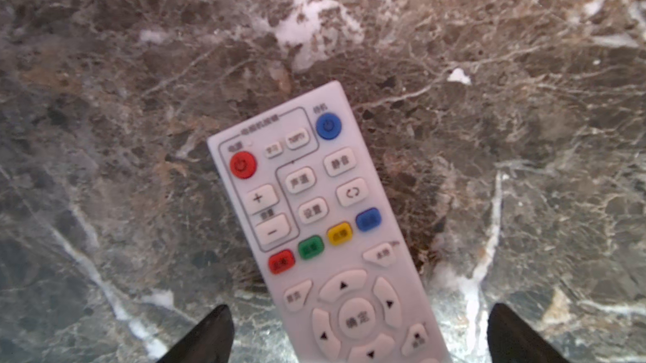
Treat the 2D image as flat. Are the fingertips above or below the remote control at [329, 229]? Below
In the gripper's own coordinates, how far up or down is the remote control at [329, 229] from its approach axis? 0.9 in up
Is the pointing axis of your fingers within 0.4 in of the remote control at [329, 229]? No
